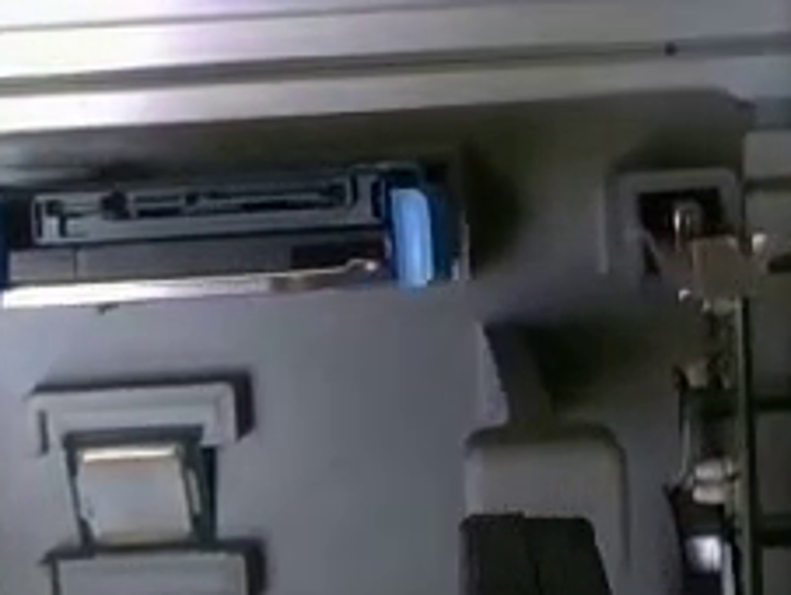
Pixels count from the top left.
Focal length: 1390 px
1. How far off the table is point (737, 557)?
7.4cm
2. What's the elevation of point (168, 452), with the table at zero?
1.7cm
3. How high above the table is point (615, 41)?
0.0cm
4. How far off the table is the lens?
38.5cm
